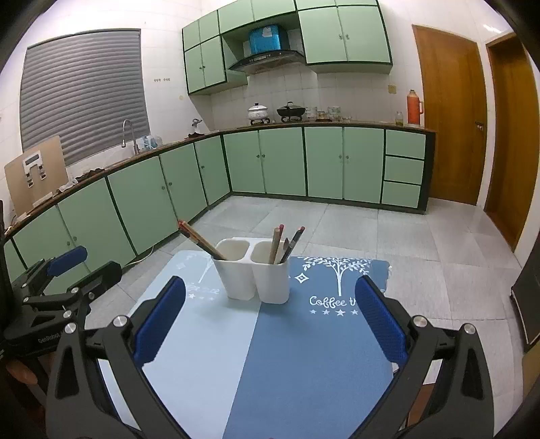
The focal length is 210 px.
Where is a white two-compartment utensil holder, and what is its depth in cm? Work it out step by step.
Pixel: (246, 275)
Edge pixels: (216, 267), (288, 272)
Span in the image = sqrt((288 - 216)^2 + (272 - 267)^2) = 72 px
True span ≈ 13.9 cm
Distance = focal length * true span / span in the image = 210 * 13.9 / 72 = 40.5 cm
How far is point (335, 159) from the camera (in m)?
1.726
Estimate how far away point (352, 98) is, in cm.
179.9
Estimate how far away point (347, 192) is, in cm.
183.0
